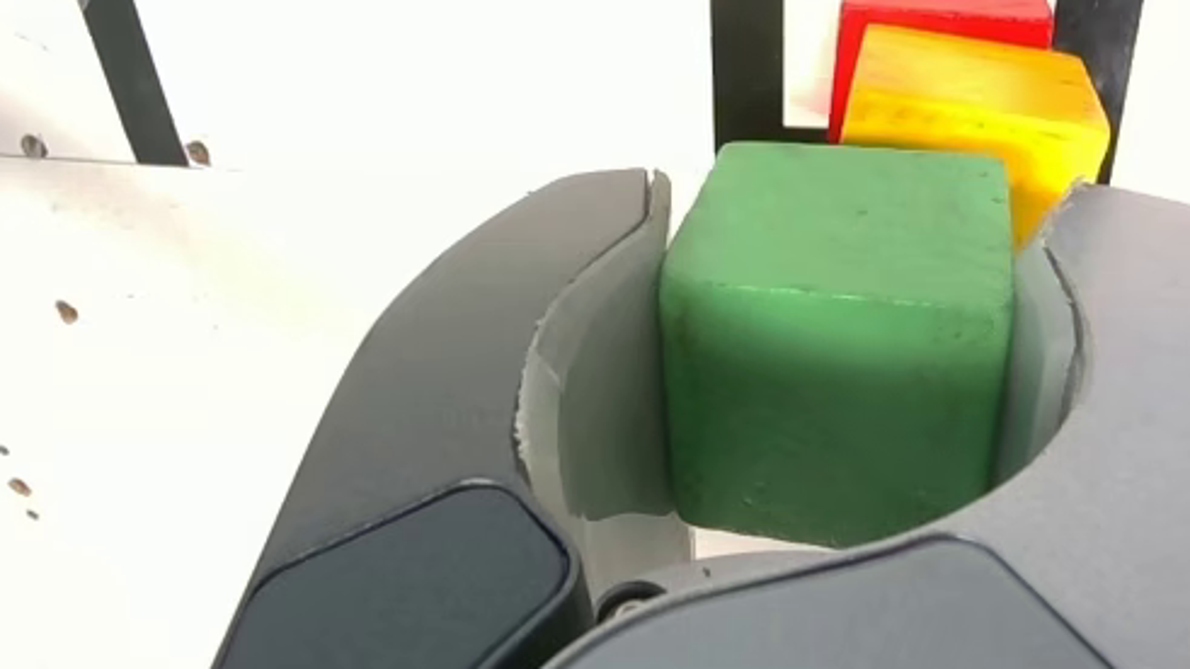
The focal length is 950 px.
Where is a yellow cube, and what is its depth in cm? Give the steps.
Position in the image: (946, 93)
Edges: (849, 105), (1097, 162)
Apparent span = √((1097 - 849)² + (162 - 105)²) = 254 px
Actual span ≈ 3.7 cm
Distance from the camera = focal length · actual span / apparent span = 950 · 3.7 / 254 = 13.8 cm
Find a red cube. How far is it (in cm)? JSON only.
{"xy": [951, 1], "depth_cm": 18.4}
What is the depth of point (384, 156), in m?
0.27
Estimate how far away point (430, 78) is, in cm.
25.8
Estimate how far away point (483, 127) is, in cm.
26.2
